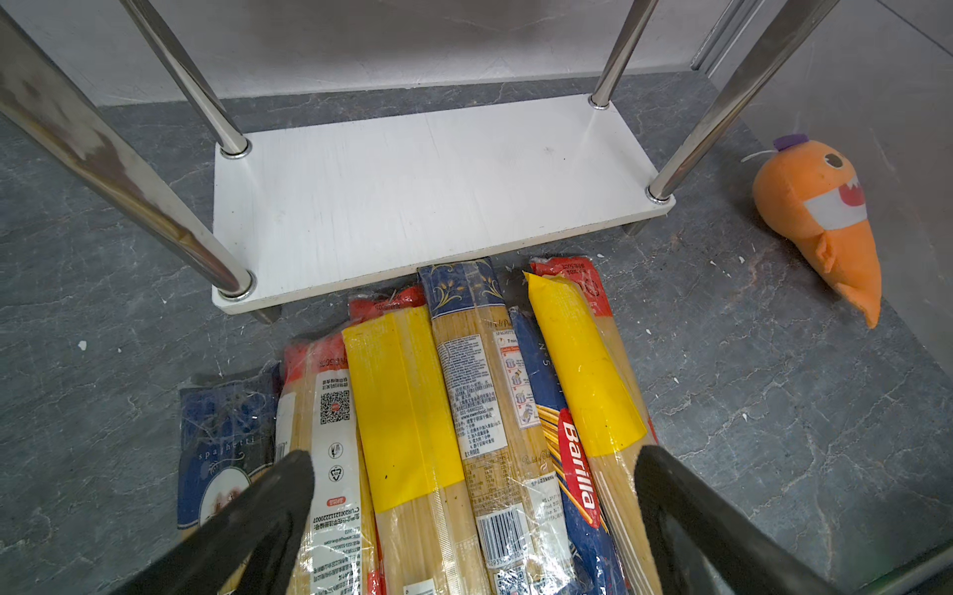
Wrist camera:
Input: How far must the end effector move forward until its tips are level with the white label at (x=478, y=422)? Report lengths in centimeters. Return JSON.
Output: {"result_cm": 12.9}
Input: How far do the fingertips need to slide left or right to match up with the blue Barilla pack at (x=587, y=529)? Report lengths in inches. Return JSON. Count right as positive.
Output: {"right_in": 3.4}
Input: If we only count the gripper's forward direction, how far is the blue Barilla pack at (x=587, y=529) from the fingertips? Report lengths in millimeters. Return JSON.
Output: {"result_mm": 87}
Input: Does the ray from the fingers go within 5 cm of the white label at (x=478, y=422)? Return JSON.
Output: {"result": false}
